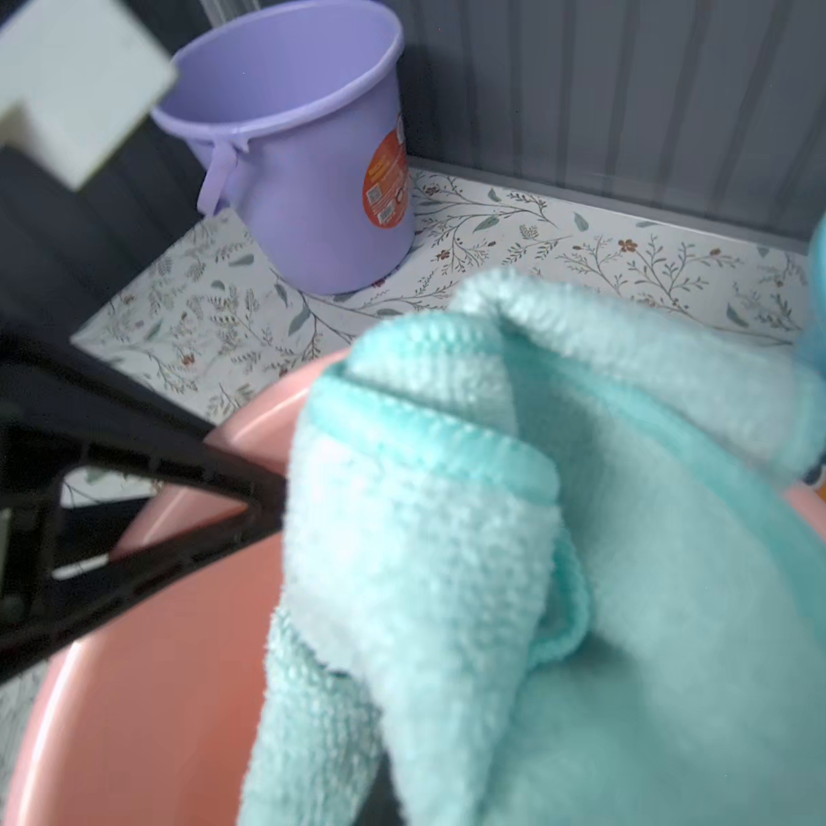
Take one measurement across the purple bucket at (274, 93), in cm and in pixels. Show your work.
Actual size ≈ 16.9 cm
Edge pixels: (194, 153), (404, 142)
Size in the image = √((404 - 194)² + (153 - 142)²) = 210 px
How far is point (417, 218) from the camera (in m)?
0.541
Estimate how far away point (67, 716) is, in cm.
12.5
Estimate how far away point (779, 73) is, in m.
0.386
